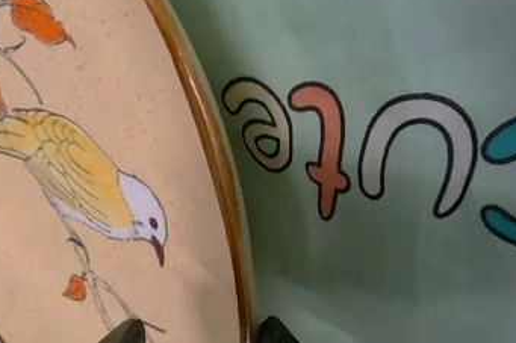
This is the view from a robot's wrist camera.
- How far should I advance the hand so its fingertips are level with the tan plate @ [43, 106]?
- 7.2 centimeters
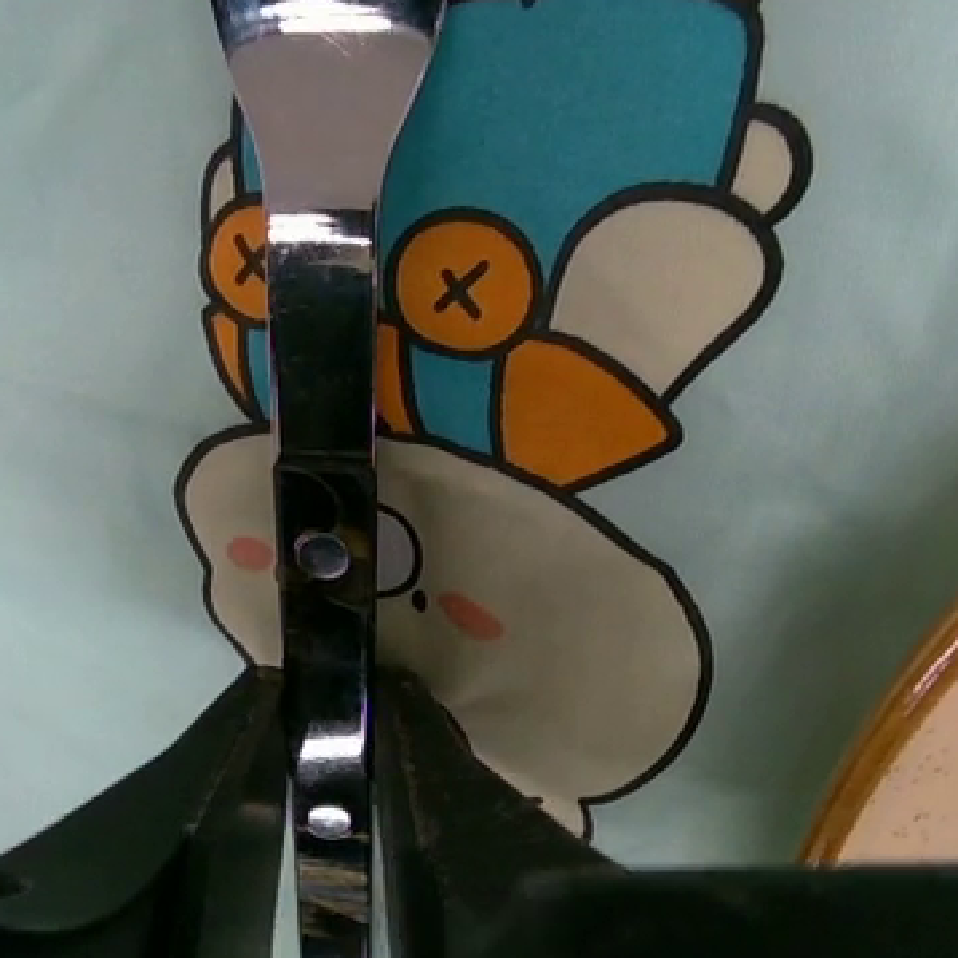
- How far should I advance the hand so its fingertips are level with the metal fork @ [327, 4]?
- 1.8 centimeters
